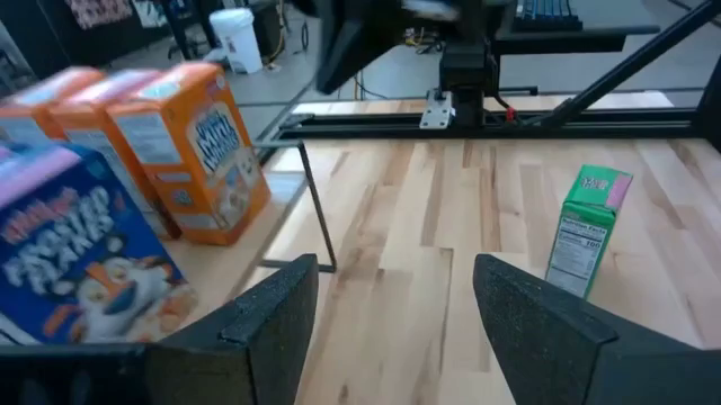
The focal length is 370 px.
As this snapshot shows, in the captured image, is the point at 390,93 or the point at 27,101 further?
the point at 390,93

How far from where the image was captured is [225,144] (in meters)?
0.278

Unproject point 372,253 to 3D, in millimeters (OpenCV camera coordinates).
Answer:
(11, 61, 470)

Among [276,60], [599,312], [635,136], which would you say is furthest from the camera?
[276,60]

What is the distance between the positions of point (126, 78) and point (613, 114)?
0.704 metres

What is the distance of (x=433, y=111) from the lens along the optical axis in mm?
712

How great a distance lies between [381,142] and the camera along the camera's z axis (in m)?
0.696

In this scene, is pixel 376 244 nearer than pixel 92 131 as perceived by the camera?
No

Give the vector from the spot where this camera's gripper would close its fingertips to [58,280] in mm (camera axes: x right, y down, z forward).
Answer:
(-153, 16, 59)

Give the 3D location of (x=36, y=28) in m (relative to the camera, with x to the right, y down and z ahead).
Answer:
(-3.631, -1.970, 4.020)

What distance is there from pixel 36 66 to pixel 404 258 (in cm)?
542.5

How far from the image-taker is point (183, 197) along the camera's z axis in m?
0.264

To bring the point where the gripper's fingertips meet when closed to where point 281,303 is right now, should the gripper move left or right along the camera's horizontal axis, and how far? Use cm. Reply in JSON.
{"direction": "left", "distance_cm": 2.7}

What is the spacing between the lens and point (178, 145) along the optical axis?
0.775 feet

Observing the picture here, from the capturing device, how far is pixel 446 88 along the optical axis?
622mm

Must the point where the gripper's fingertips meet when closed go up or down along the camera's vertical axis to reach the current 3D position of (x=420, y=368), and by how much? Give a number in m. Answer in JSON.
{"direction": "down", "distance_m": 0.135}

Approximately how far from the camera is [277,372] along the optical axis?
0.239 ft

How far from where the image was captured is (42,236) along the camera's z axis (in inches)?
6.32

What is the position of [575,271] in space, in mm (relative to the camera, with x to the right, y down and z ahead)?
(203, 63, 349)

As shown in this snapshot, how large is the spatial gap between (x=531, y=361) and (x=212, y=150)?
9.81 inches

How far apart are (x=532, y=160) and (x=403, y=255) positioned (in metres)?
0.285

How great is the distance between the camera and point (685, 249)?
405mm

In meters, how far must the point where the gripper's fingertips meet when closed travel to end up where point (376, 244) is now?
0.374

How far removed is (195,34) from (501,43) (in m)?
4.441

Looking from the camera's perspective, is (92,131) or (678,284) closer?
(92,131)

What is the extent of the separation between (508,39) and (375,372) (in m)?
0.890

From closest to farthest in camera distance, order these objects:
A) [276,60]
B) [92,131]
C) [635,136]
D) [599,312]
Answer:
[599,312] → [92,131] → [635,136] → [276,60]
